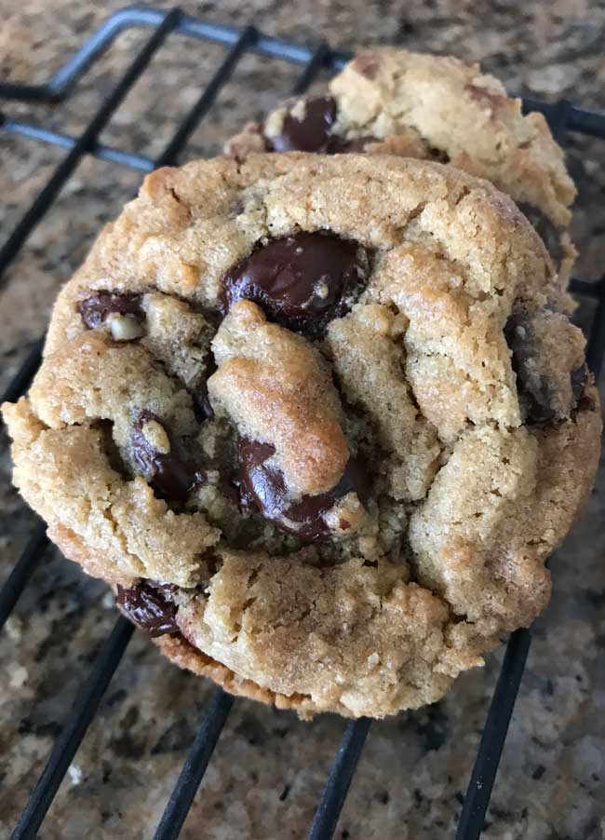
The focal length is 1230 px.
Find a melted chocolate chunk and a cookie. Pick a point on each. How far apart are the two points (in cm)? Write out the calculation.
Melted chocolate chunk: pixel (297, 279), depth ≈ 16.9 cm
Cookie: pixel (432, 132), depth ≈ 19.6 cm
Difference across the image ≈ 3.4 cm
Depth difference = 19.6 - 16.9 = 2.7 cm
Distance = √(difference across the image² + depth difference²) = √(3.4² + 2.7²) = 4.3 cm
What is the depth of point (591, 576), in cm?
20.2
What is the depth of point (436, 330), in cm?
16.5
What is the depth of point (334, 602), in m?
0.166
